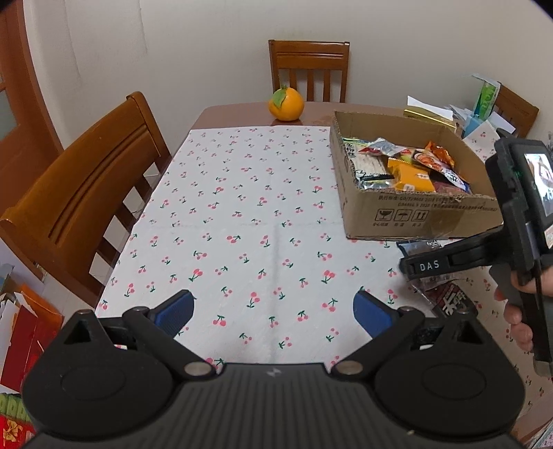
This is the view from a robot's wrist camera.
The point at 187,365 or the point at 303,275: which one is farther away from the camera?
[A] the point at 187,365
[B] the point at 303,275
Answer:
B
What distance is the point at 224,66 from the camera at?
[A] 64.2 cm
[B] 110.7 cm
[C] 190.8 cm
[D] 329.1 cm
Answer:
B
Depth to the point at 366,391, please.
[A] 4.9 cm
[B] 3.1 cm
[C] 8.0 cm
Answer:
A
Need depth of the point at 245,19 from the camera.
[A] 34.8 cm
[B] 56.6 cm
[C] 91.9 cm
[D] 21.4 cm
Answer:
C
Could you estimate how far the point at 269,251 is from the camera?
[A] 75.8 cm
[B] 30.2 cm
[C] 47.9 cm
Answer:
B
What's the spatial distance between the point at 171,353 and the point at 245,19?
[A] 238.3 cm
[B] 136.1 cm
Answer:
B
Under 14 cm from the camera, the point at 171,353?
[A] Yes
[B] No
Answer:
A
